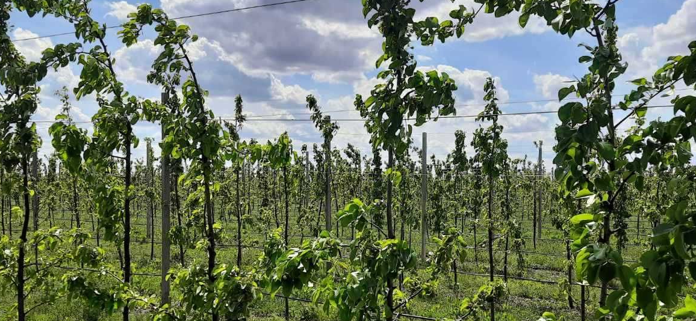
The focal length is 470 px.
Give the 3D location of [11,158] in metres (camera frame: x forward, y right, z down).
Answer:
(3.55, -2.51, -0.01)

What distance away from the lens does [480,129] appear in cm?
895

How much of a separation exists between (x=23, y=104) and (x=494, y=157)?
273 inches

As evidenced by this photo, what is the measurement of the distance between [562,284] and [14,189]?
8703 mm

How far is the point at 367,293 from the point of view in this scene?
7.98 feet

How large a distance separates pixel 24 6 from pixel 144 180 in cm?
3141

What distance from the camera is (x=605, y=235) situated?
7.06 ft

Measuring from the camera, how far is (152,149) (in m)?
16.1

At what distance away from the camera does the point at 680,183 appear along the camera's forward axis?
158cm

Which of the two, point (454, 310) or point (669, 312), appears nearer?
point (669, 312)

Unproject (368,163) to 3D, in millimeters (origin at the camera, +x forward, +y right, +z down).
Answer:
(29093, 1332, 207)

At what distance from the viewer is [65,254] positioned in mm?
3935

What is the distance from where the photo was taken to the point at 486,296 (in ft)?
11.9

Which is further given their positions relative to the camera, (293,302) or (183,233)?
(293,302)

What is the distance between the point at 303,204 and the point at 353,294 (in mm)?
36544

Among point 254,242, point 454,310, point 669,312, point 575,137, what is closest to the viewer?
point 575,137

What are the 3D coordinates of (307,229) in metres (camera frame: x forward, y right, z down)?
(29.05, -2.52, 4.36)

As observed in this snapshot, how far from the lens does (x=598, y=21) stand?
2.24 meters

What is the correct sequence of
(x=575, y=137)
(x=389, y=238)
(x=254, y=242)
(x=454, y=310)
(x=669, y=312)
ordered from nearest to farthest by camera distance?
(x=575, y=137)
(x=389, y=238)
(x=669, y=312)
(x=454, y=310)
(x=254, y=242)

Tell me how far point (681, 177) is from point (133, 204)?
3895 centimetres

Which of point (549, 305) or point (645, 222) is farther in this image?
point (645, 222)

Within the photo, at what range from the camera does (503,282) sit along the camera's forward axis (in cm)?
470

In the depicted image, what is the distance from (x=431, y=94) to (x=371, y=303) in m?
1.24
